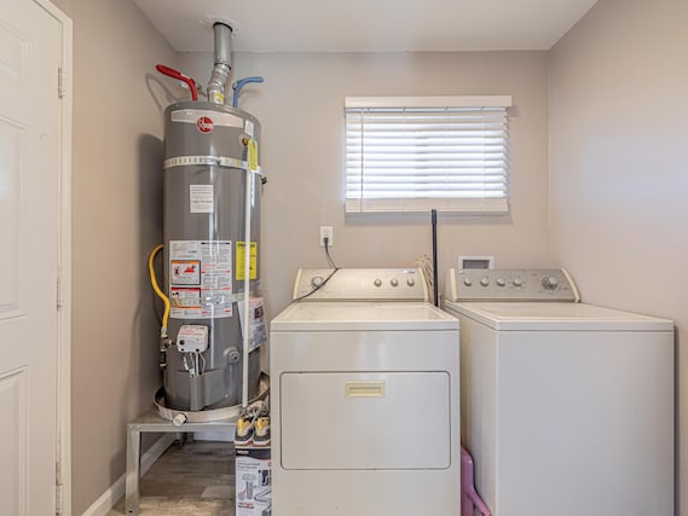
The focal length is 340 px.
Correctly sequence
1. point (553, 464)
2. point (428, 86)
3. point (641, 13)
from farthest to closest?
point (428, 86), point (641, 13), point (553, 464)

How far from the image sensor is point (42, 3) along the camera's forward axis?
1.17 m

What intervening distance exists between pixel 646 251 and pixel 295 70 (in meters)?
2.01

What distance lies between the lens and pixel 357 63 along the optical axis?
2067 mm

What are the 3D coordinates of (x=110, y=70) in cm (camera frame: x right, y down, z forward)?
(-103, -83, 151)

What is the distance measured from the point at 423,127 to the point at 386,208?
544mm

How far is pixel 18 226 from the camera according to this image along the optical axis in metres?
1.11

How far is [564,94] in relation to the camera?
74.6 inches

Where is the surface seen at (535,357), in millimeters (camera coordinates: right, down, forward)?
(663, 344, 1170)

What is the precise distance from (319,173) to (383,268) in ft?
2.32

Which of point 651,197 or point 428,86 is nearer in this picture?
point 651,197

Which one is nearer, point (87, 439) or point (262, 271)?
point (87, 439)

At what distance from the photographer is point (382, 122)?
6.75 ft

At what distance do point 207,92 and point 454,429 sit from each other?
2.03 meters

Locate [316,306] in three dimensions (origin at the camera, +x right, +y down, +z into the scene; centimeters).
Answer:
(-14, 24, 172)

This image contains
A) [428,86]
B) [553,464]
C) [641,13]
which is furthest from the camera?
[428,86]

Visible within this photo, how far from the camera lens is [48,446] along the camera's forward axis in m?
1.22

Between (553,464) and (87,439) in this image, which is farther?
(87,439)

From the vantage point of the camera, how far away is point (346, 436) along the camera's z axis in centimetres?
125

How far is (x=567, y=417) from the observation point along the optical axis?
3.83ft

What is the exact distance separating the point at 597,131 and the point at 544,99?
57cm

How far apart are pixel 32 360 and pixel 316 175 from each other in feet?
5.05

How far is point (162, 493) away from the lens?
162 centimetres
